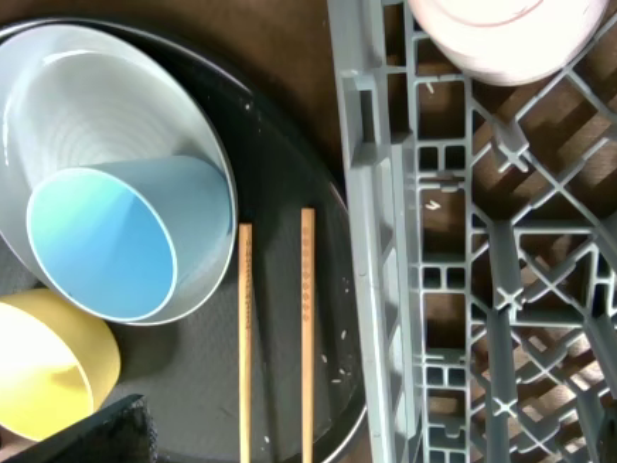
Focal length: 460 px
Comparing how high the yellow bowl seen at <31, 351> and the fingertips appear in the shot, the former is higher.
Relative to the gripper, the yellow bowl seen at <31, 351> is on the left.
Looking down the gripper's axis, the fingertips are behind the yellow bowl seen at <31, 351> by 229 mm.
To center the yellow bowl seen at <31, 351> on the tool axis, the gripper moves 275 mm to the left and 154 mm down.
